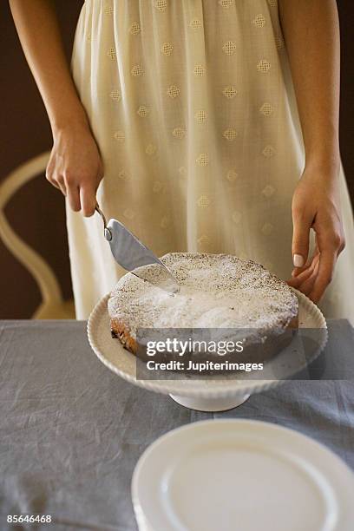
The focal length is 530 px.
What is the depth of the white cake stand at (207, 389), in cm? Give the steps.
Endpoints: (90, 347), (326, 341)
Real size ≈ 28.4 cm
Size in pixels = sqrt((326 - 90)^2 + (347 - 341)^2) = 236 px
Distance from the camera = focal length * real size / size in pixels = 530 * 28.4 / 236 = 63.8 cm
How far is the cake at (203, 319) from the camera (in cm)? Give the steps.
Endpoints: (108, 312), (298, 312)
Real size ≈ 24.1 cm
Size in pixels = 298 - 108 = 190 px
Distance from the camera = focal length * real size / size in pixels = 530 * 24.1 / 190 = 67.2 cm
